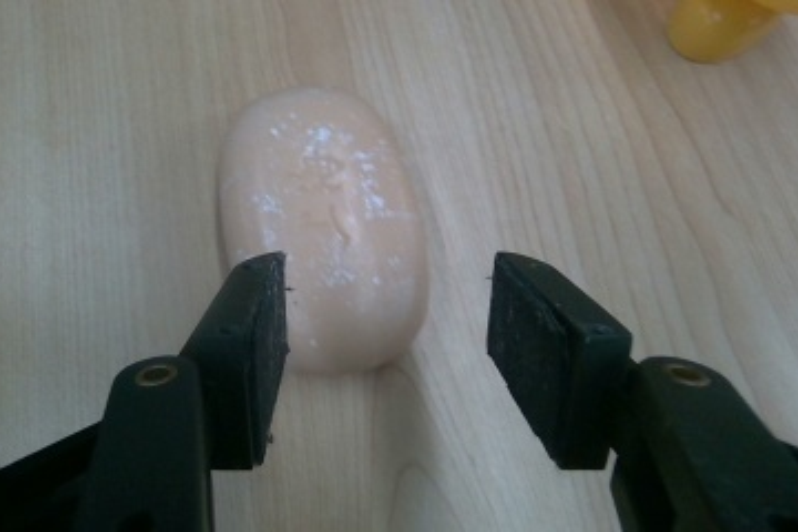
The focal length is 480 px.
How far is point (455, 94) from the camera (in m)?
0.173
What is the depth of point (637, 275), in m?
0.155
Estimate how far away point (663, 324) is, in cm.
15.0
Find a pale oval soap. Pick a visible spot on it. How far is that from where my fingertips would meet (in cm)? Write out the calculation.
Where the fingertips would meet: at (389, 302), depth ~ 11.2 cm
Pale oval soap: at (318, 202), depth ~ 13.4 cm
Forward = object depth - fingertip depth = 13.4 - 11.2 = 2.2 cm
Right of the fingertips ~ -1.8 cm
Down from the fingertips ~ -2.6 cm
Straight-line distance = sqrt(forward**2 + right**2 + down**2) = sqrt(2.2**2 + (-1.8)**2 + (-2.6)**2) = 3.9 cm
